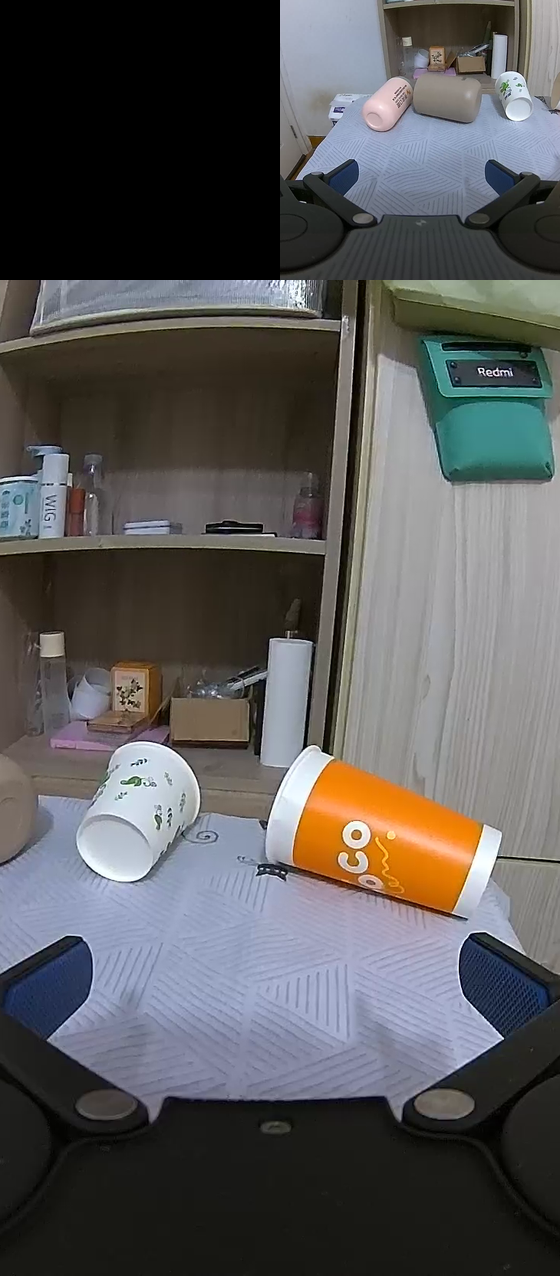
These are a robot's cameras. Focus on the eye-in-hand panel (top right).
What is the distance between the camera and the pale patterned cloth seen at [443, 158]? around 262 millimeters
Please work out how wide the pink cup seen at [387, 106] is. around 58 millimeters
Report the depth value at the pink cup seen at [387, 106]. around 306 millimeters
So how far is the pink cup seen at [387, 106] from the open wooden shelf seen at [448, 2]? around 482 millimeters
